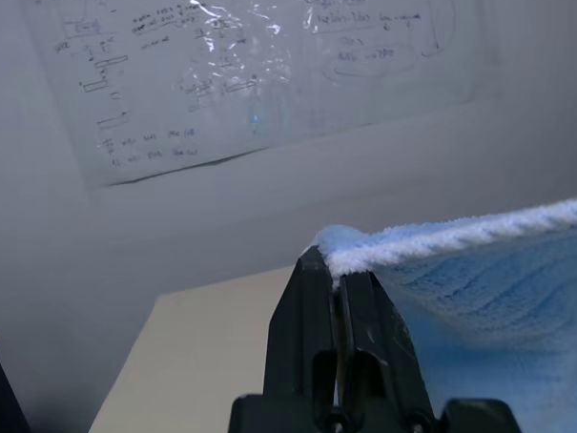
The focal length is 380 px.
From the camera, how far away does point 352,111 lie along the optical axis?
126.0cm

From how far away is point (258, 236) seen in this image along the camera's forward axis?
1.33 m

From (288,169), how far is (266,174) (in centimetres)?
7.6

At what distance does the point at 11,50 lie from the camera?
43.61 inches

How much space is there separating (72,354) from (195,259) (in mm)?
588

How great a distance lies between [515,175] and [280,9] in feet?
3.37

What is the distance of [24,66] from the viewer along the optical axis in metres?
1.12

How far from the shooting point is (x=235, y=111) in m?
1.22

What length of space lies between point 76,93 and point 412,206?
1.18m

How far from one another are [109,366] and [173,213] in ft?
2.15

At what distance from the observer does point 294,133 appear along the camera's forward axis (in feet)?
4.12

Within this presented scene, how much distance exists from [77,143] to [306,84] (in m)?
0.75

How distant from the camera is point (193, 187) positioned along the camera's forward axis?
126.4 centimetres

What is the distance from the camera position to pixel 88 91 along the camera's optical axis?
1.16 m

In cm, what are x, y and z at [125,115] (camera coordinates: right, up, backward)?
(-51.2, 31.7, -118.5)

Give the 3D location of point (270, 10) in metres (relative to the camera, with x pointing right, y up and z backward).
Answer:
(-0.055, 0.634, -1.152)

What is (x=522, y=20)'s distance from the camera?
125.6cm

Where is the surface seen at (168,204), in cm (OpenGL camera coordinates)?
(-40.3, 4.0, -127.1)
